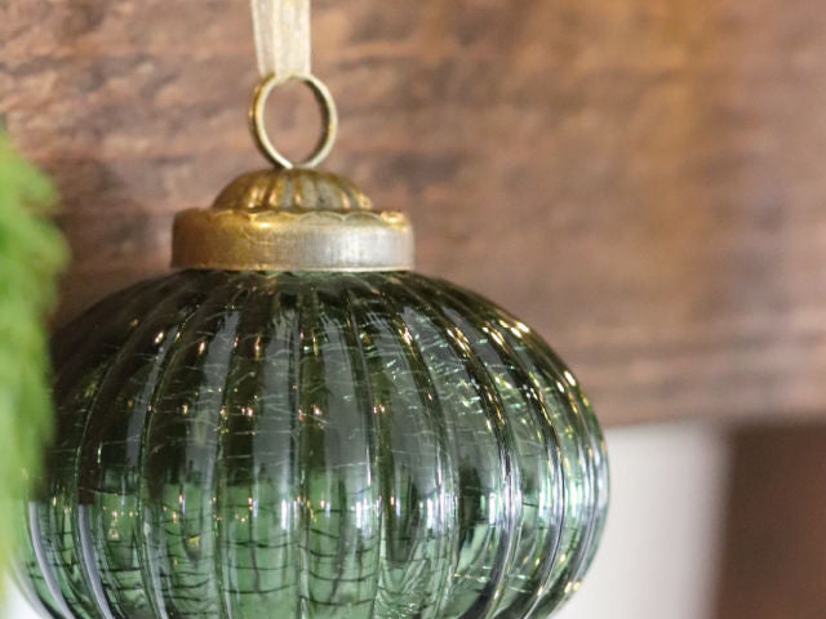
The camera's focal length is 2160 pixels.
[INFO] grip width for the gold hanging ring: 13 mm
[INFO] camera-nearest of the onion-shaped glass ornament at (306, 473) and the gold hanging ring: the onion-shaped glass ornament
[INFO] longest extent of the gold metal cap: 32 mm
